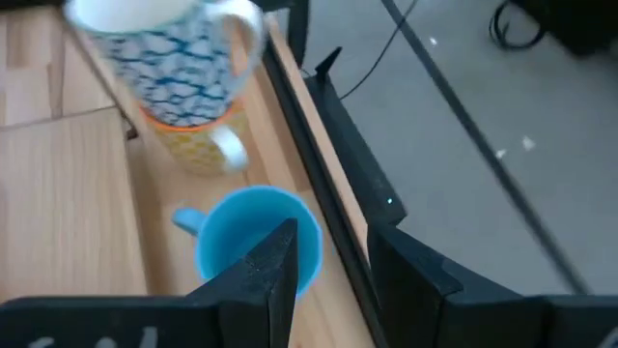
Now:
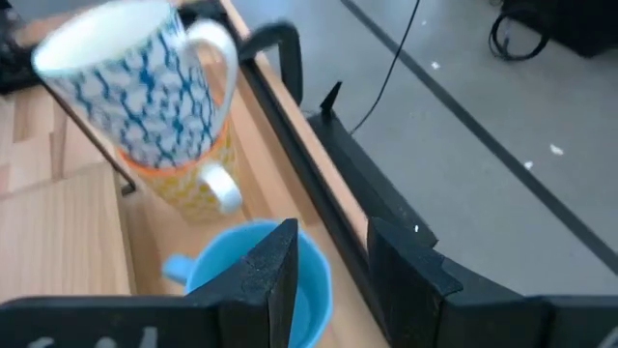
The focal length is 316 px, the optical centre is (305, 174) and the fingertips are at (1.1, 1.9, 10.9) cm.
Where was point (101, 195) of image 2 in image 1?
[109, 141]
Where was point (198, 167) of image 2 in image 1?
[211, 129]
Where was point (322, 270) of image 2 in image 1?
[313, 230]
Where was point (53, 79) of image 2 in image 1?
[93, 36]
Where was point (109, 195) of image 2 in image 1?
[117, 142]
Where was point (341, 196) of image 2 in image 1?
[335, 174]
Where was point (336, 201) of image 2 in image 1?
[329, 176]
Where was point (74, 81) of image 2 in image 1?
[113, 42]
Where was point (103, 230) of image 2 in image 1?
[112, 175]
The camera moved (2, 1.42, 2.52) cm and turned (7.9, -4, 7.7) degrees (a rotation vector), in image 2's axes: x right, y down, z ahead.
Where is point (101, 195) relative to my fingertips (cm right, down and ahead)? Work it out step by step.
Same point in image 1: (109, 141)
Lens distortion: small
Without the rotation = (109, 141) rotated by (-7.9, 4, -7.7) degrees = (139, 209)
Disparity in x = 139 - 101 = 38 px
Pixels from centre = 139 - 305 = -166 px
Depth = (focal length × move right - pixels from centre × move ahead) / disparity = (316 × 2 - (-166) × 2.52) / 38 = (632 - (-418.32)) / 38 = 1050.32 / 38 = 27.6 cm
Right of the camera ≈ -18.0 cm
Down from the camera ≈ 1.8 cm
From the fingertips = (right, down, depth) - fingertips = (-18.0, 1.8, 27.6) - (1.1, 1.9, 10.9) = (-19.1, -0.1, 16.7) cm
Would closing now pinch that exact spot? no
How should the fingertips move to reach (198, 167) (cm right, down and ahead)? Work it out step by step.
Same point in image 1: (211, 129)
Lens distortion: small
Without the rotation = (211, 129) rotated by (-7.9, 4, -7.7) degrees = (233, 184)
Disparity in x = 233 - 198 = 35 px
Pixels from centre = 233 - 305 = -72 px
Depth = (focal length × move right - pixels from centre × move ahead) / disparity = (316 × 2 - (-72) × 2.52) / 35 = (632 - (-181.44)) / 35 = 813.44 / 35 = 23.2 cm
Right of the camera = (x - centre x) × depth / focal length = (198 - 305) × 23.2 / 316 = -7.9 cm
Down from the camera = (y - centre y) × depth / focal length = (167 - 174) × 23.2 / 316 = -0.5 cm
From the fingertips = (right, down, depth) - fingertips = (-7.9, -0.5, 23.2) - (1.1, 1.9, 10.9) = (-9.0, -2.4, 12.3) cm
Would closing now pinch that exact spot? no
